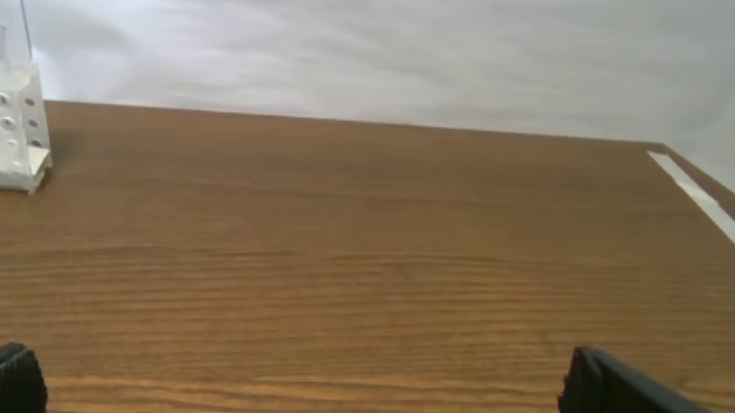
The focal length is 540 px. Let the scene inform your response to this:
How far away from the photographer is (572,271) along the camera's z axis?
1.514 feet

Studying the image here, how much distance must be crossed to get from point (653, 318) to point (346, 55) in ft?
1.272

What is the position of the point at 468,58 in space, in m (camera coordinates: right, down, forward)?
(0.113, -0.168, 0.637)

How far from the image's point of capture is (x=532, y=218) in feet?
1.726

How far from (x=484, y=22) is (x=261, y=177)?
310mm

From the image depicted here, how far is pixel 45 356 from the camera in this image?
0.285 meters

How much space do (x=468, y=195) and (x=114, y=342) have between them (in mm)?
354

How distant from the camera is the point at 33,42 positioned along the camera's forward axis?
1.720 feet

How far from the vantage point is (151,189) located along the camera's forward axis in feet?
1.472

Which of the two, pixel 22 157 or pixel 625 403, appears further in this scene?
pixel 22 157

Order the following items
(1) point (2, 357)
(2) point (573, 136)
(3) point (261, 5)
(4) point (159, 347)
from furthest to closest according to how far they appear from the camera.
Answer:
(2) point (573, 136), (3) point (261, 5), (4) point (159, 347), (1) point (2, 357)

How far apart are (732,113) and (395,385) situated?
2.114 ft

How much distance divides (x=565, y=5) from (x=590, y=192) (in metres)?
0.209

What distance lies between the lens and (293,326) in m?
0.345

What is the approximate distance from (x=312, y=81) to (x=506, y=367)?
1.271 feet

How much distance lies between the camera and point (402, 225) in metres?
0.473

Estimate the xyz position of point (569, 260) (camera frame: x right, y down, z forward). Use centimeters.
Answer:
(16.7, 4.5, 47.5)

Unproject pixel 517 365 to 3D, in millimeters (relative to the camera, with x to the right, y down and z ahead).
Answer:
(94, 101, 355)

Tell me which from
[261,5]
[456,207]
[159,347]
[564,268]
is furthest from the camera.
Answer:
[261,5]

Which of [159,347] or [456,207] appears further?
[456,207]

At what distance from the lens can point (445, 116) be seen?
0.674m

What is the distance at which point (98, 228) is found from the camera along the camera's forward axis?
39.0 centimetres

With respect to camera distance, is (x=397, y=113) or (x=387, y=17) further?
(x=397, y=113)
